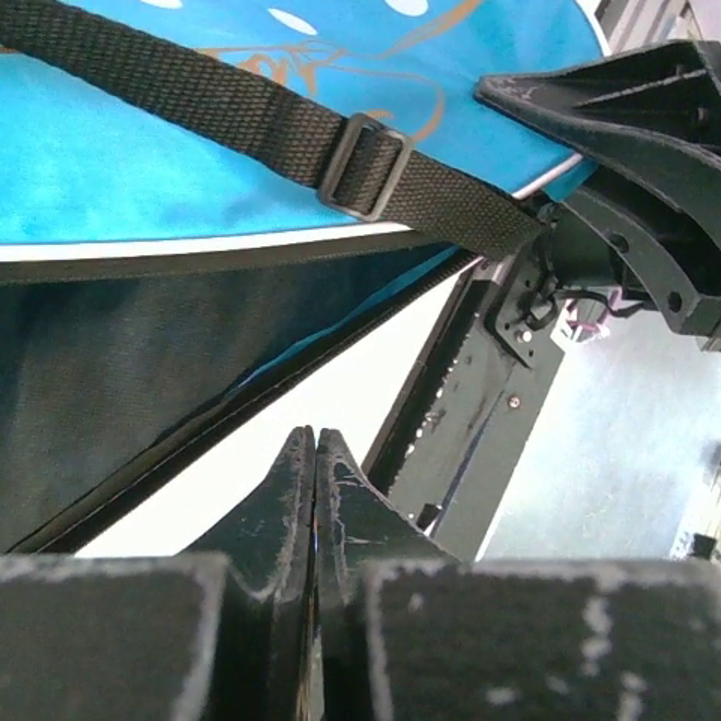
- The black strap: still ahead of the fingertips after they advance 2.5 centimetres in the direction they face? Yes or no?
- yes
